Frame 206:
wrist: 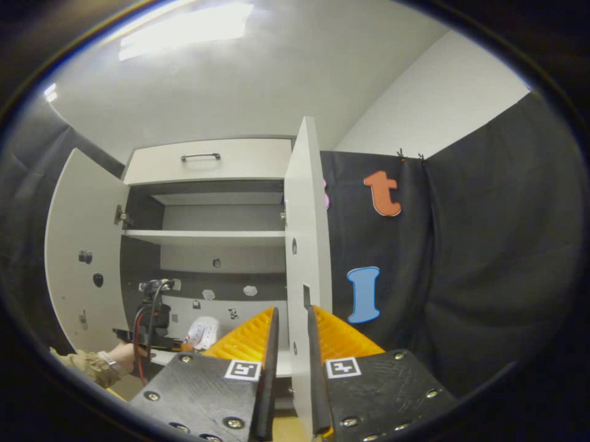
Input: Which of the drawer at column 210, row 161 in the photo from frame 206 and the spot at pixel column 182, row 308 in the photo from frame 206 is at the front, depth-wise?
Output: drawer at column 210, row 161 in the photo from frame 206
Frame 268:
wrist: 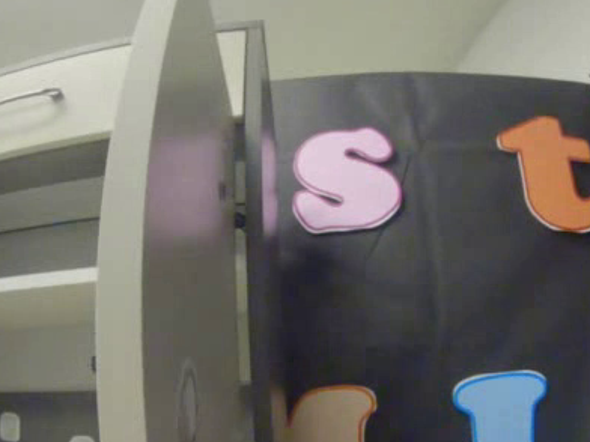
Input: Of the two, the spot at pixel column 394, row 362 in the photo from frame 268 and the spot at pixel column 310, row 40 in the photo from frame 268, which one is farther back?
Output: spot at pixel column 310, row 40 in the photo from frame 268
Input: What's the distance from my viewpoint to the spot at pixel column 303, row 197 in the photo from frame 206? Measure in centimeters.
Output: 27.4
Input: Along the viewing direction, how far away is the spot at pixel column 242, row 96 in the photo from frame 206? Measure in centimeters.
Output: 165.1
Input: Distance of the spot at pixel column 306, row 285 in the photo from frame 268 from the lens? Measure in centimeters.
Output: 75.8
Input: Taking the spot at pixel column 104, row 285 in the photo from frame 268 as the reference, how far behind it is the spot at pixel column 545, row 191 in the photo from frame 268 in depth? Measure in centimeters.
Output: 68.6
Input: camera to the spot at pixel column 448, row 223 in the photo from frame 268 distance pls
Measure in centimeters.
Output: 78.8
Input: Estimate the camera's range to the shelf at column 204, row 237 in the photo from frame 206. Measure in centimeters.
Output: 46.3
